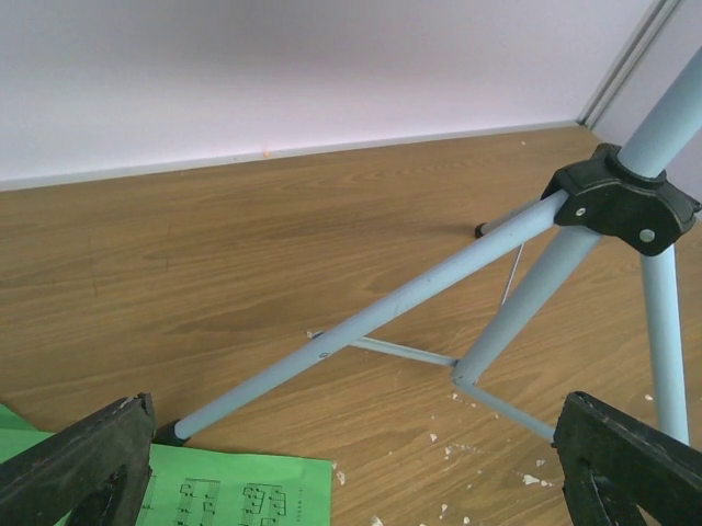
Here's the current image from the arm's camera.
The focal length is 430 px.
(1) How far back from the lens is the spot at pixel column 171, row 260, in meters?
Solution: 0.420
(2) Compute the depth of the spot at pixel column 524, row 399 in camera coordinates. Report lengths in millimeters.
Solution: 393
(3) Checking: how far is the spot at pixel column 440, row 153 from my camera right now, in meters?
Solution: 0.631
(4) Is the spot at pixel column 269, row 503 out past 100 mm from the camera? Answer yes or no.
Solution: Yes
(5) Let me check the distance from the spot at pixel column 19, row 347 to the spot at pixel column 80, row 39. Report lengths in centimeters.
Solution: 28.0
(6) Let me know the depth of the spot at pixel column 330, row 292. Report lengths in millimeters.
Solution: 431
